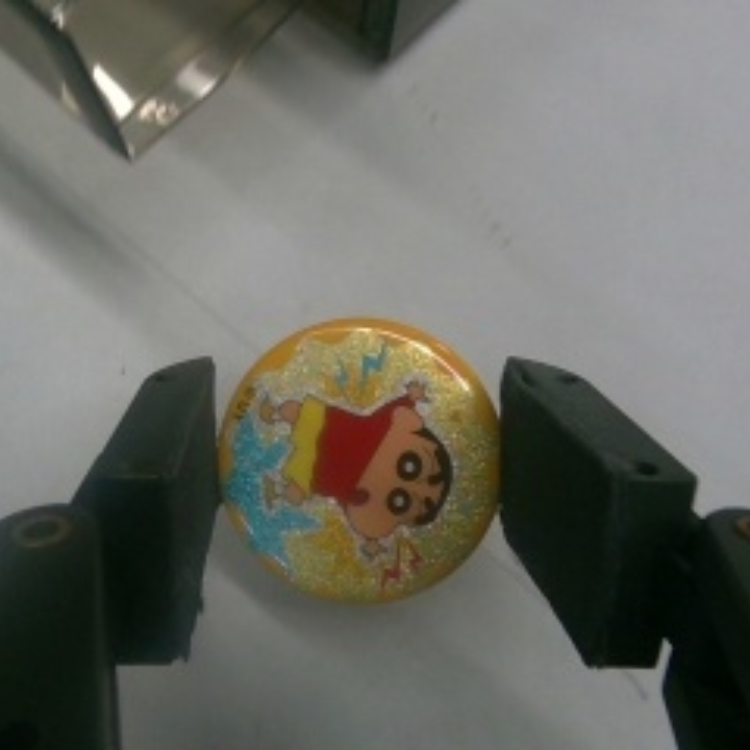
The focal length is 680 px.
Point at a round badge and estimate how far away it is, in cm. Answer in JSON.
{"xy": [357, 448], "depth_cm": 8.8}
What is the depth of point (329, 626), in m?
0.127
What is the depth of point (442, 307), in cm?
14.5
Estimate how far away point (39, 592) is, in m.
0.058
